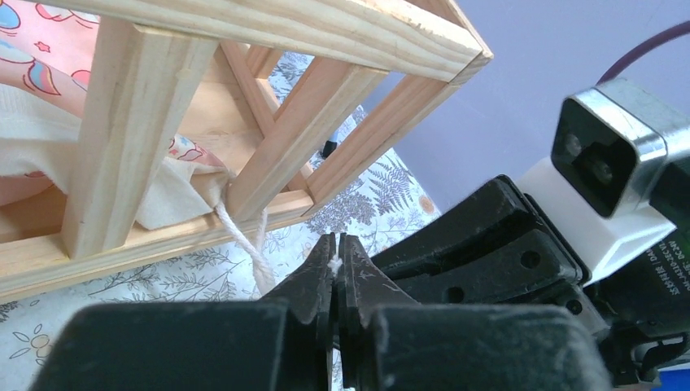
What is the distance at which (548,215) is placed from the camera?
16.1 cm

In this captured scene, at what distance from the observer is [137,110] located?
0.11 meters

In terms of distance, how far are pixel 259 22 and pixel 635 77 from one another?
0.61 m

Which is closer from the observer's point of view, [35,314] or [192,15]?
[192,15]

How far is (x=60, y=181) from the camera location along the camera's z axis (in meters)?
0.14

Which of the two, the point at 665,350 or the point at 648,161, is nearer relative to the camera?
the point at 648,161

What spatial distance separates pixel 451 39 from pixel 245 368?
0.17m

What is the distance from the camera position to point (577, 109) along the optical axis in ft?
0.45

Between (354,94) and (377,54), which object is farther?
(354,94)

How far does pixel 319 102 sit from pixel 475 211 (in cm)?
8.8

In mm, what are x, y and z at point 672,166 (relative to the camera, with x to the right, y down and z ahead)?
(110, -11, 117)

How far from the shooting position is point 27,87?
136 mm

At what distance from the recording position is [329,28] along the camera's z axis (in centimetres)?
11.8

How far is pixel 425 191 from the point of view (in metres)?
0.68

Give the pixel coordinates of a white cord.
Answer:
(240,240)

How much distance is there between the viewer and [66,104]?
146mm

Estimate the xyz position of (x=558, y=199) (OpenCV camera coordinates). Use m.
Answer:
(0.097, 0.000, 0.159)

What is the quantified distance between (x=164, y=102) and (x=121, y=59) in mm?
20
